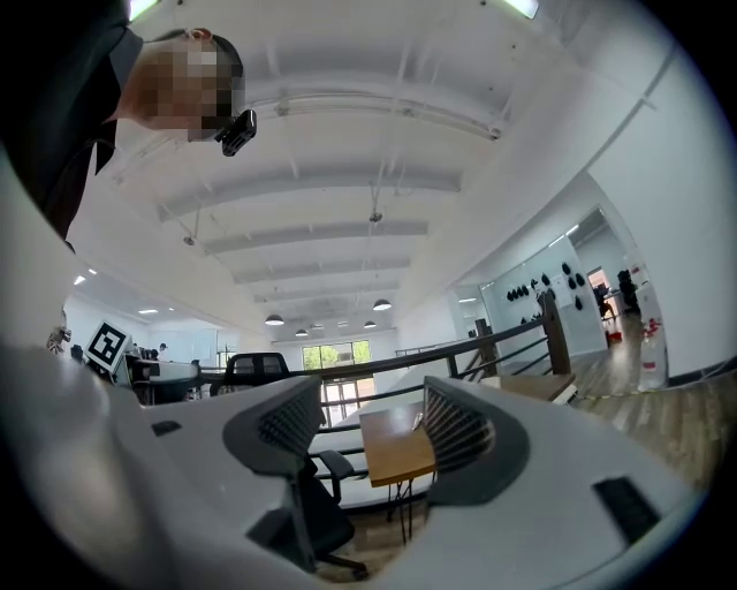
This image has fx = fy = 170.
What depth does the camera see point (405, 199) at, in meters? 3.129
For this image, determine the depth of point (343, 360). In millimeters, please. 6730
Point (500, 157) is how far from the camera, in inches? 69.5
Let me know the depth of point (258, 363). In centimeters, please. 84.0
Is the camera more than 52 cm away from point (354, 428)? yes
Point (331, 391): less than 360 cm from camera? no
